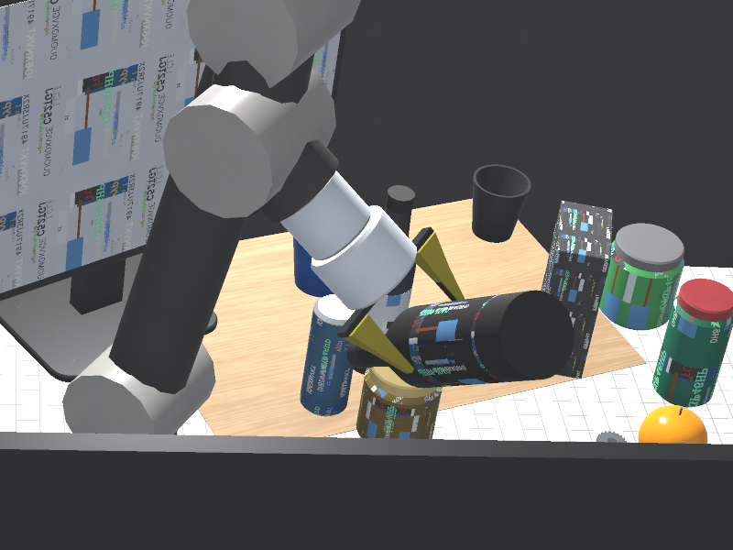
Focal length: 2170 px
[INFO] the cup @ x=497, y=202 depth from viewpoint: 2.7m
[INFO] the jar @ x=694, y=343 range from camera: 2.4m
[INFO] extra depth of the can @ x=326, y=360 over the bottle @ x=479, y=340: 0.5m
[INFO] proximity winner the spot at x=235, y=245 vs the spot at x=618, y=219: the spot at x=235, y=245
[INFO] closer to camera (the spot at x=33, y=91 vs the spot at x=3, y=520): the spot at x=3, y=520
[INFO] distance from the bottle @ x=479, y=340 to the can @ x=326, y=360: 0.5m
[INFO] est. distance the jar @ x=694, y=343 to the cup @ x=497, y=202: 0.3m
